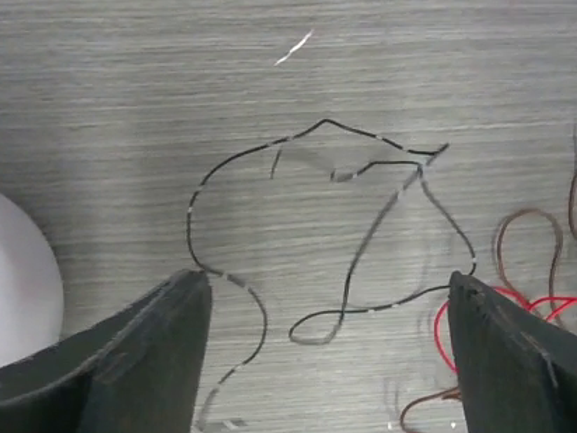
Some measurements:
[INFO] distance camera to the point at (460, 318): 13.8 centimetres
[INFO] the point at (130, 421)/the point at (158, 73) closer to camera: The point at (130, 421)
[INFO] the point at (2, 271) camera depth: 21.0 centimetres
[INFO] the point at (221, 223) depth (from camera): 28.3 centimetres
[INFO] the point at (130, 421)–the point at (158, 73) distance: 21.4 centimetres
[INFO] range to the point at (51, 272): 26.4 centimetres
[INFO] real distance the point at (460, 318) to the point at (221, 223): 16.6 centimetres
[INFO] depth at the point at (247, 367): 28.6 centimetres
